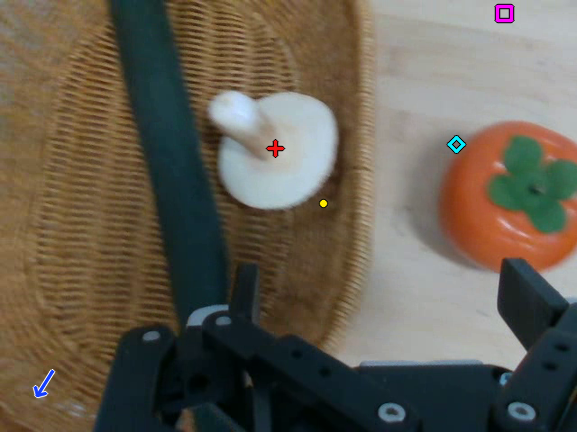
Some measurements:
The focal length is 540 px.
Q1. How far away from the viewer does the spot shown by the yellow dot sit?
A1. 33.6 centimeters

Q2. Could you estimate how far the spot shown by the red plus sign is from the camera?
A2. 31.2 centimeters

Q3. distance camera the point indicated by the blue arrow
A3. 31.7 centimeters

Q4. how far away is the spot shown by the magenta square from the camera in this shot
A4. 37.9 centimeters

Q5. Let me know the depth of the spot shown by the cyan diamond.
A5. 35.7 centimeters

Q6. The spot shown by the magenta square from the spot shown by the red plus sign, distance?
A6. 19.7 centimeters

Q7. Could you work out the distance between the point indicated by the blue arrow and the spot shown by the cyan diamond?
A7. 29.8 centimeters

